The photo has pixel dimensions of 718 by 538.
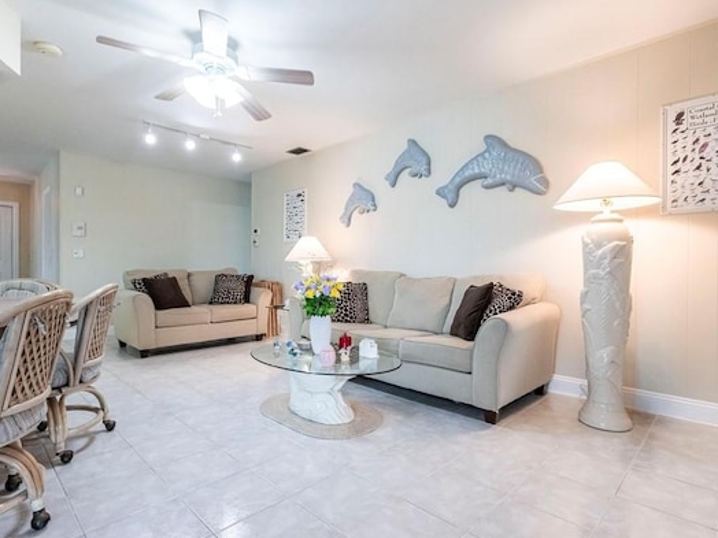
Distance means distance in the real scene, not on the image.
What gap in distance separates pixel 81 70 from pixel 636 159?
13.0ft

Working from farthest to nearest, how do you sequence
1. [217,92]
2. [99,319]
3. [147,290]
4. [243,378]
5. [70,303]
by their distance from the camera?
[147,290], [243,378], [217,92], [99,319], [70,303]

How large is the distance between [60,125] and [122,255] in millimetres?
1900

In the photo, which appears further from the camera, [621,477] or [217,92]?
[217,92]

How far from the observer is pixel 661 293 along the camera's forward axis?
256 centimetres

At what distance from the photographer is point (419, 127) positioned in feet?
12.6

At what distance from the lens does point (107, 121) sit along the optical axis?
3.91 meters

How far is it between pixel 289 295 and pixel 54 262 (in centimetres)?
317

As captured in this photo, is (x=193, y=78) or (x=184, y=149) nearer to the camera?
(x=193, y=78)

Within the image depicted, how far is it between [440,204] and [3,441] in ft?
10.8

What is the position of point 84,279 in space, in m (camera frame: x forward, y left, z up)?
(5.09, 3.55, -0.14)

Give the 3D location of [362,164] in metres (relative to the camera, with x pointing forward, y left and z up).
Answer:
(4.43, -0.04, 1.17)

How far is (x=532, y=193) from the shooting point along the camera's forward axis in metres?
3.10

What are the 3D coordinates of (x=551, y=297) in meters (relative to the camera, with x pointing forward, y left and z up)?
(3.02, -1.48, -0.22)

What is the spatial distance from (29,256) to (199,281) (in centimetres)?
443

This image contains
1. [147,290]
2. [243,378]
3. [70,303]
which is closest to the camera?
[70,303]

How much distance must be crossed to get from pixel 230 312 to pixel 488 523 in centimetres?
377

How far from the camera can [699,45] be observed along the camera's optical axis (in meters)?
2.41

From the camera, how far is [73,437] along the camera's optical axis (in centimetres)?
219

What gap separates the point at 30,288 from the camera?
8.86 feet

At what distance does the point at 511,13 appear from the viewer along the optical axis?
7.35 ft

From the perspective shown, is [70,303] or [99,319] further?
[99,319]

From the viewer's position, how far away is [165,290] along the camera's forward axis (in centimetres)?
437
